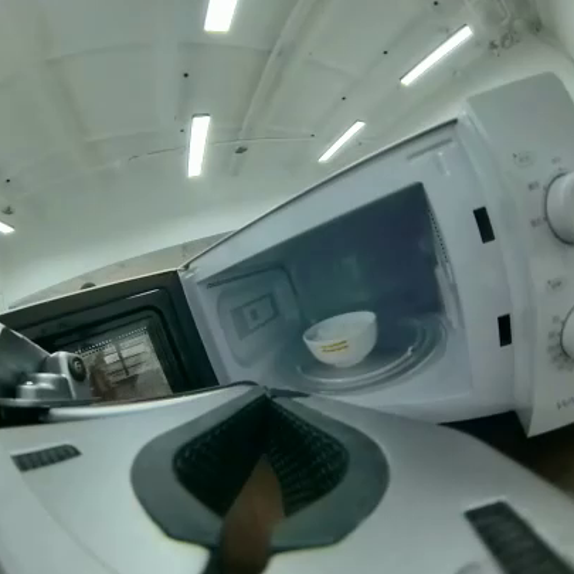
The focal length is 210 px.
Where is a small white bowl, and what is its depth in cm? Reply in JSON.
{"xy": [339, 338], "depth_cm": 22.4}
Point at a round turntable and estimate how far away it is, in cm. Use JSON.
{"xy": [413, 353], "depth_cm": 21.4}
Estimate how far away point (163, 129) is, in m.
2.66
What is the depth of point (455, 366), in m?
0.16
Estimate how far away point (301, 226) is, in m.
0.18
